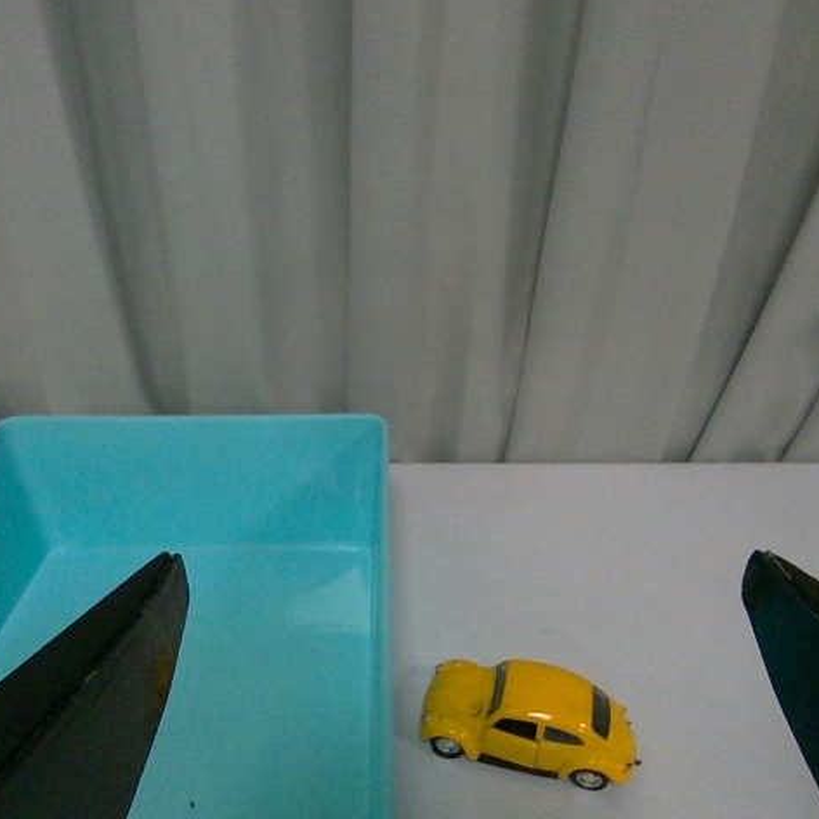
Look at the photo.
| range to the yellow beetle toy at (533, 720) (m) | 0.327 |
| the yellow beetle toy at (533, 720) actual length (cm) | 10.5 |
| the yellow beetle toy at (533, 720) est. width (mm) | 52 |
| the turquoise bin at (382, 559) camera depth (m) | 0.324 |
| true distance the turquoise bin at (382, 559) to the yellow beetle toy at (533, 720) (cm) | 10.6 |
